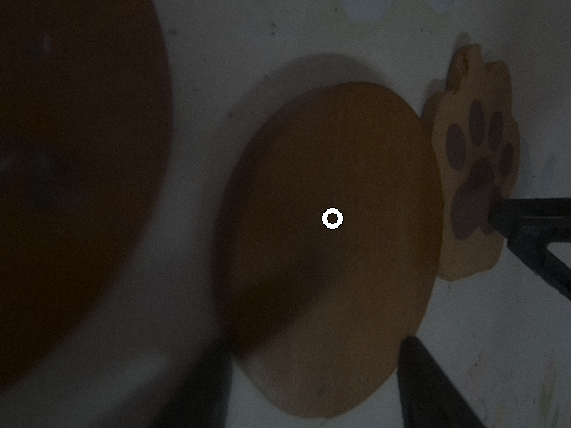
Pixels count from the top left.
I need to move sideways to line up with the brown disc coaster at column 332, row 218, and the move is 0.006 m to the right.
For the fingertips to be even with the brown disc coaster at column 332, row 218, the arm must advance 0.029 m.
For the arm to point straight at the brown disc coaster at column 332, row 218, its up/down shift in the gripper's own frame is 0.026 m up.
